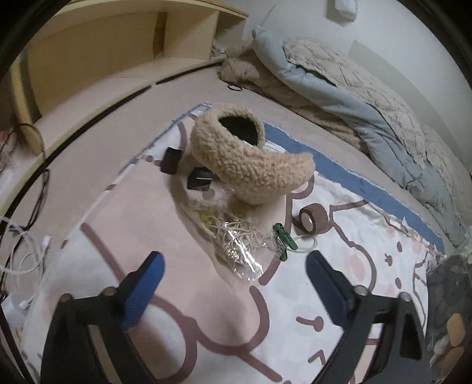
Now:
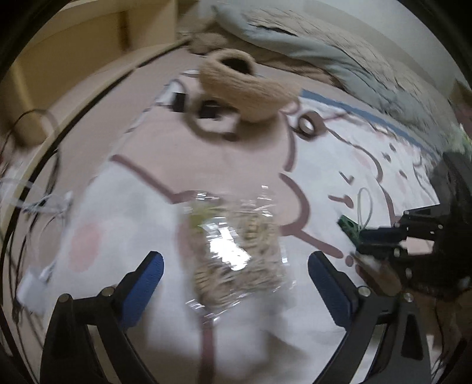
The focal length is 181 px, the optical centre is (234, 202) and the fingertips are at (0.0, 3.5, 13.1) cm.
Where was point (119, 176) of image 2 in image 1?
[86, 253]
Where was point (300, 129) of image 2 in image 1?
[300, 222]
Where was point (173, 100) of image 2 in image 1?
[163, 157]
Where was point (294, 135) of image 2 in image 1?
[291, 230]
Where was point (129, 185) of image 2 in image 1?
[94, 267]
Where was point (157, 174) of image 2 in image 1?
[121, 262]
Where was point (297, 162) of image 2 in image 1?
[278, 271]
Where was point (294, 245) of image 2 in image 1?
[235, 366]
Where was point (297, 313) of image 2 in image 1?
out of view
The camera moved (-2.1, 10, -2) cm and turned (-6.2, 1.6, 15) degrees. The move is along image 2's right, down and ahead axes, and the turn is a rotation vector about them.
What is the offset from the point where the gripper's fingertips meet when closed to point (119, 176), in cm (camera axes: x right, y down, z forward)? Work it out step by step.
In image 1: (86, 253)
Lens distortion: too large to triangulate
Depth by eye ≈ 15.7 cm
Right of the camera ≈ -11.8 cm
Down from the camera ≈ -2.7 cm
Offset = (right, down, depth) − fingertips = (-11.8, -2.7, 15.7) − (0.0, 3.5, 13.1) = (-11.8, -6.2, 2.6) cm
Would the fingertips close on that exact spot? no
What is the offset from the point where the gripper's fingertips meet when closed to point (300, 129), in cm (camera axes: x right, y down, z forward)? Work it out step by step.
In image 1: (300, 222)
Lens distortion: too large to triangulate
Depth by eye ≈ 27.9 cm
Right of the camera ≈ 11.2 cm
Down from the camera ≈ -12.5 cm
Offset = (right, down, depth) − fingertips = (11.2, -12.5, 27.9) − (0.0, 3.5, 13.1) = (11.2, -16.0, 14.8) cm
Would the fingertips close on that exact spot? no
